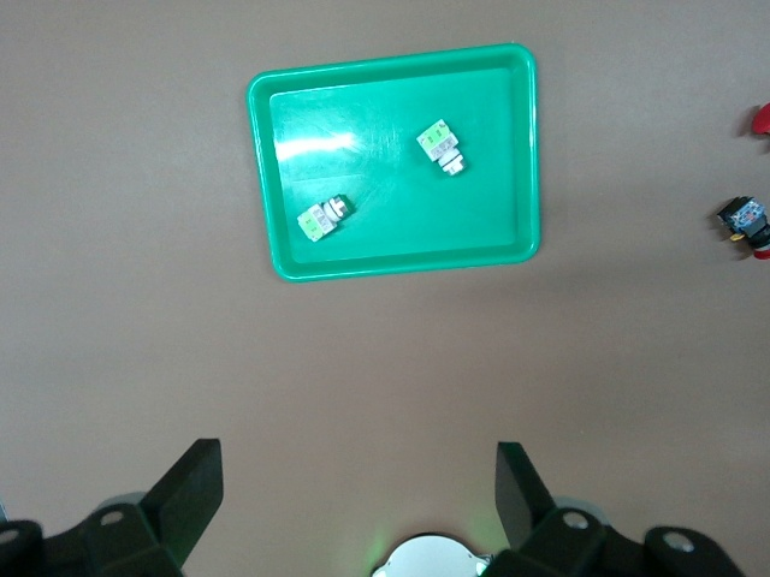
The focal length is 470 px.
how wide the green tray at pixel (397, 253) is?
33.7 cm

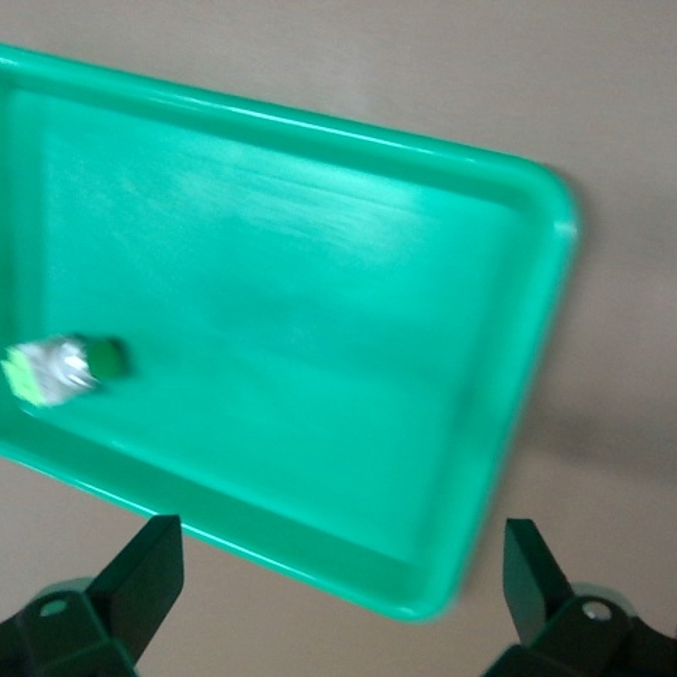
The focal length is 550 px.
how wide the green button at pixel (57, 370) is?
3.9 cm

